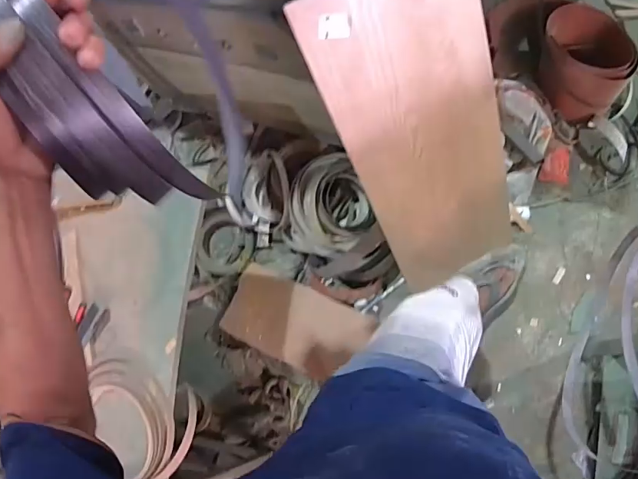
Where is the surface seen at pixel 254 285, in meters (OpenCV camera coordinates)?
(-0.197, 0.141, 1.449)

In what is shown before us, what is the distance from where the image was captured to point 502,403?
124.9 centimetres

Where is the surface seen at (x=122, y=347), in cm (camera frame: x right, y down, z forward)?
(-37.7, 20.9, 83.8)

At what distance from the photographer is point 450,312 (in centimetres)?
72.5

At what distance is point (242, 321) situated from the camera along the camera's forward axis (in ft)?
4.664

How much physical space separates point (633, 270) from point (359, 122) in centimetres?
57.6

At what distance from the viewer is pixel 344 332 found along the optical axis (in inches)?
50.28

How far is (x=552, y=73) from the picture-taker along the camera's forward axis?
138.0 centimetres

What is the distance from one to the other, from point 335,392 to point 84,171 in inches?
15.94

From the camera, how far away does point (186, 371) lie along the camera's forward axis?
58.92 inches

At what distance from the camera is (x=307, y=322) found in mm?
1330

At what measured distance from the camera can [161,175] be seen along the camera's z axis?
372 millimetres

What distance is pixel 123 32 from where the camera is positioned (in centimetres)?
127.1

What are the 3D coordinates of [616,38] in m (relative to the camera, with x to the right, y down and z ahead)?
(0.884, -0.599, 1.126)

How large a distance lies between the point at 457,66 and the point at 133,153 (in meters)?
0.728

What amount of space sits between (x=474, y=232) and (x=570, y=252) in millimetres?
367
